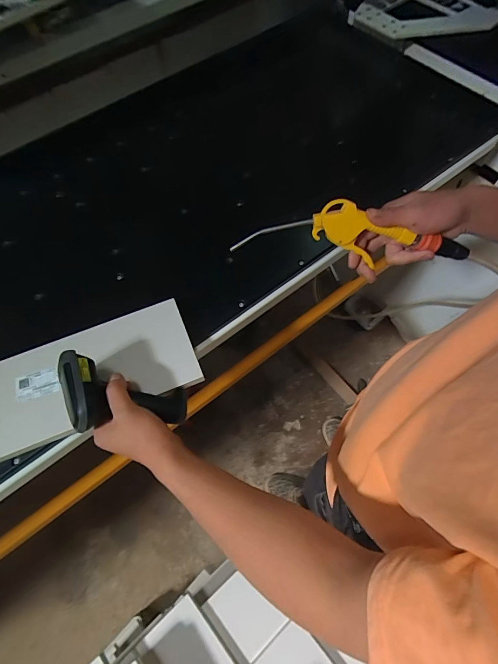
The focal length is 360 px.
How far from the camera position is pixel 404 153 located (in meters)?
0.70

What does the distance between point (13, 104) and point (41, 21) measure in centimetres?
33.7

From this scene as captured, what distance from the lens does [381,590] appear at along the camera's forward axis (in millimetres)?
241

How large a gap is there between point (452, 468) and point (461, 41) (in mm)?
981

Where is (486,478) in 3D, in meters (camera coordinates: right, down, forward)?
(0.132, 0.081, 0.202)

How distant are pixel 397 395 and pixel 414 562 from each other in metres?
0.18

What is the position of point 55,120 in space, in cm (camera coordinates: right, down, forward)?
(-58.0, -63.4, 108.2)

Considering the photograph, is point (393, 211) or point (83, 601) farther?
point (83, 601)

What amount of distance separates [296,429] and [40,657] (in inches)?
42.94

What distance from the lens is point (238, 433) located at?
141.7cm

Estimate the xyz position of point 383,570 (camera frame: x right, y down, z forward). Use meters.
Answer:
(0.093, 0.166, 0.252)

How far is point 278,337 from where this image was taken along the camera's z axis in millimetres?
769

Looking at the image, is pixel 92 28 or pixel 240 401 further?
pixel 240 401

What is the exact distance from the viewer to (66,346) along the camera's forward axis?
0.53m

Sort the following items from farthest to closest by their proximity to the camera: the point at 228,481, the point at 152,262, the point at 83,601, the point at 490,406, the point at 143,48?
the point at 83,601 > the point at 143,48 > the point at 152,262 > the point at 228,481 > the point at 490,406

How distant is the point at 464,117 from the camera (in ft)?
2.40

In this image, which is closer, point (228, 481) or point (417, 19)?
point (228, 481)

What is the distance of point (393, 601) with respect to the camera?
0.753ft

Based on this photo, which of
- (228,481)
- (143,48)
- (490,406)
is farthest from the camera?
(143,48)

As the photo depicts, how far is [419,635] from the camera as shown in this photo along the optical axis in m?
0.21

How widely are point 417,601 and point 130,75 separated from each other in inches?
51.15

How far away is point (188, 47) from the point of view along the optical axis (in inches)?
41.18

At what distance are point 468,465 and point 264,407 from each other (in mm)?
1262
